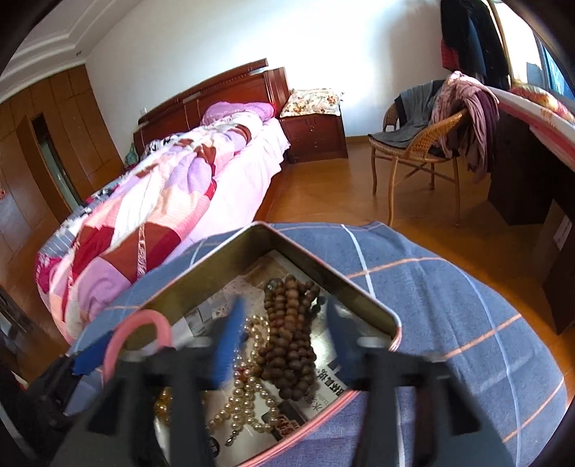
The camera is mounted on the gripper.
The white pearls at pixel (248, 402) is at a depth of 11.9 cm.
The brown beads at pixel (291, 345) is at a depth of 12.6 cm.
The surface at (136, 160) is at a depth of 227.1 cm.
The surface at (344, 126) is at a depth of 190.4 cm.
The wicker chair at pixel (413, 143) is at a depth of 66.2 cm.
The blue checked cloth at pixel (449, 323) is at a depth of 11.7 cm.
